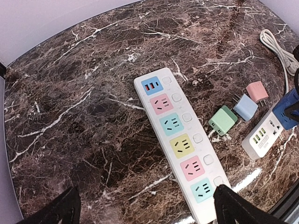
Q1. Figure out whether the long white power strip located at column 180, row 135 lies left or right of the hand.
A1. Right

Q2. Would the hand remain short of the long white power strip located at column 180, row 135 following a 300 mm forward move along its axis?
A2. No

